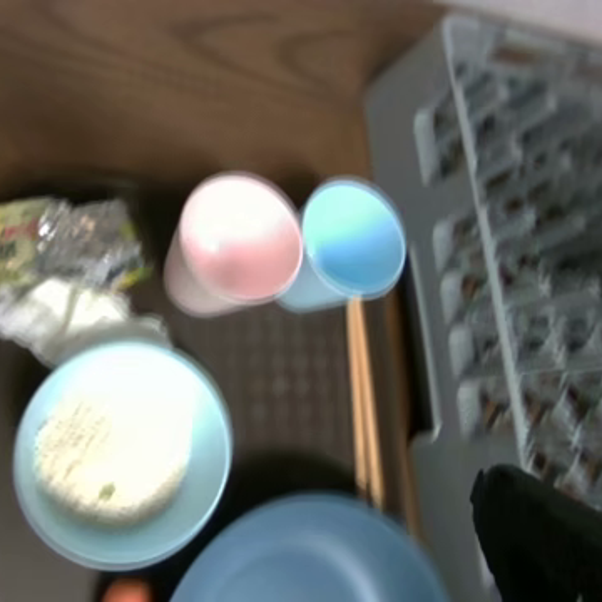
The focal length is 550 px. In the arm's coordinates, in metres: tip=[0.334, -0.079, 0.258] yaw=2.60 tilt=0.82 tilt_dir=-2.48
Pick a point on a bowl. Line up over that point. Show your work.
Bowl: pixel (124, 370)
Where the gripper would land: (67, 472)
Offset right in the picture ≈ 0.026 m
Offset up in the picture ≈ 0.059 m
Picture right, in the arm's axes = (cos(yaw), sin(yaw)) = (cos(2.60), sin(2.60)) = (-0.857, 0.516)
Picture up, in the arm's axes = (-sin(yaw), cos(yaw)) = (-0.516, -0.857)
Move = offset right · picture right + offset up · picture up = 0.026 · (-0.857, 0.516) + 0.059 · (-0.516, -0.857) = (-0.053, -0.037) m
New position = tip + move = (0.334, -0.079) + (-0.053, -0.037) = (0.281, -0.116) m
Distance to move = √((-0.053)² + (-0.037)²) = 0.065 m
Lined up to begin with (within 0.02 m)? 0.065 ≥ 0.02, so no
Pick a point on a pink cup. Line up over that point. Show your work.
Pink cup: pixel (231, 268)
Where the gripper would land: (67, 472)
Offset right in the picture ≈ 0.087 m
Offset up in the picture ≈ 0.126 m
Picture right, in the arm's axes = (cos(yaw), sin(yaw)) = (cos(2.60), sin(2.60)) = (-0.857, 0.516)
Picture up, in the arm's axes = (-sin(yaw), cos(yaw)) = (-0.516, -0.857)
Move = offset right · picture right + offset up · picture up = 0.087 · (-0.857, 0.516) + 0.126 · (-0.516, -0.857) = (-0.140, -0.063) m
New position = tip + move = (0.334, -0.079) + (-0.140, -0.063) = (0.194, -0.142) m
Distance to move = √((-0.140)² + (-0.063)²) = 0.154 m
Lined up to begin with (within 0.02 m)? 0.154 ≥ 0.02, so no
